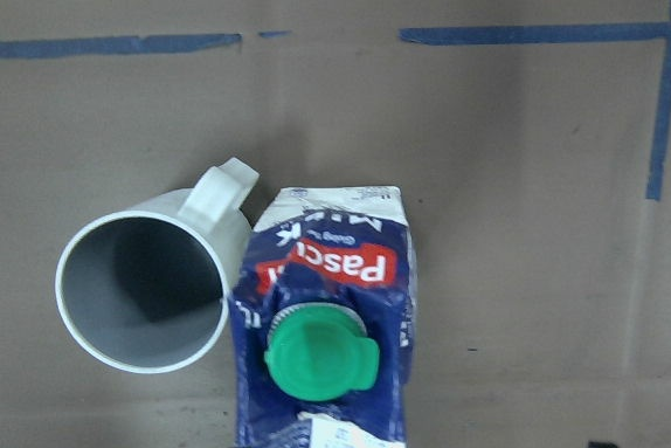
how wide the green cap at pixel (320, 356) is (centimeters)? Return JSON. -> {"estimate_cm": 3.5}
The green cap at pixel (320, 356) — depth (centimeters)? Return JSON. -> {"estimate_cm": 17.0}
